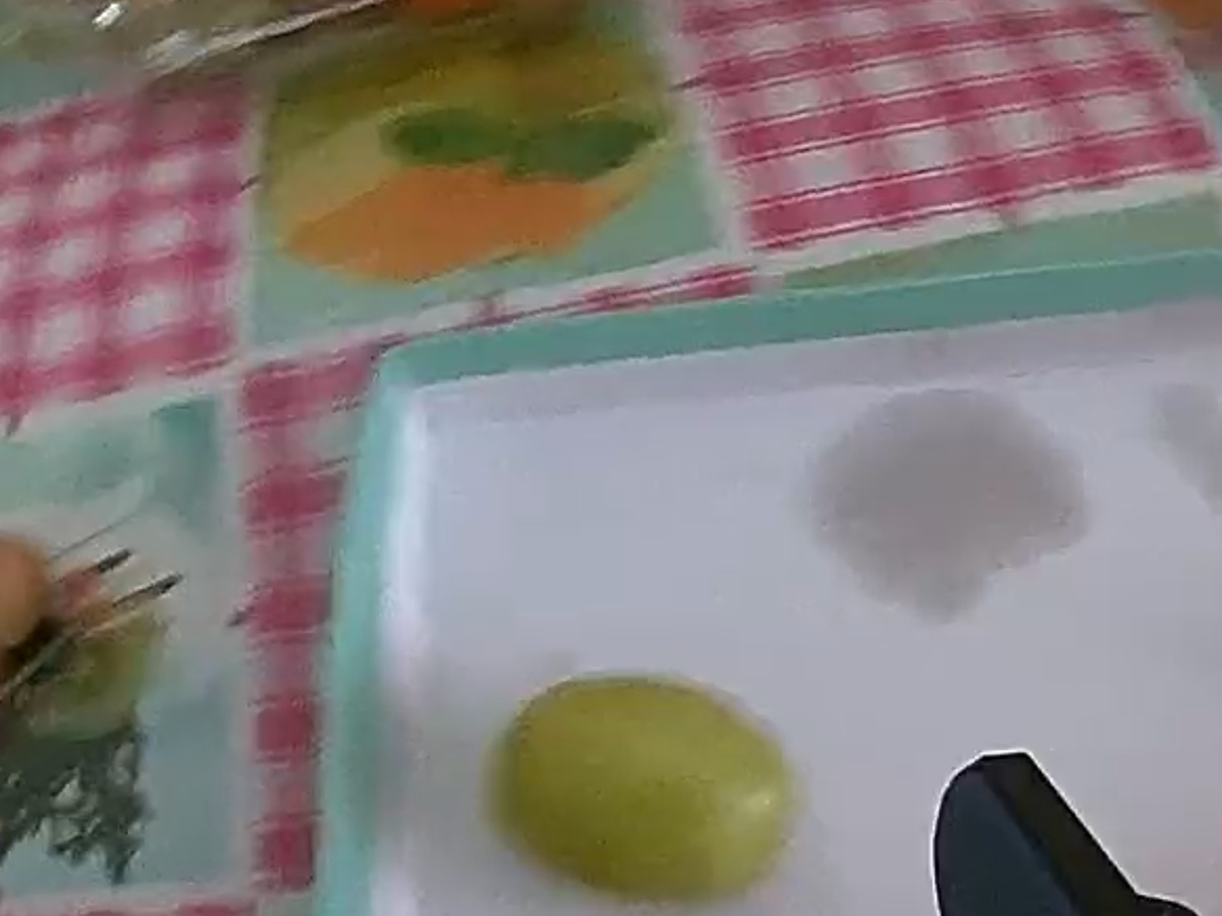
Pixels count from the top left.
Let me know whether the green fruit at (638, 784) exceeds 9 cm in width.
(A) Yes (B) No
(B)
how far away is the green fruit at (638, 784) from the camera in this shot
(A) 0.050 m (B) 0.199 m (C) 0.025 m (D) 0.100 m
(B)
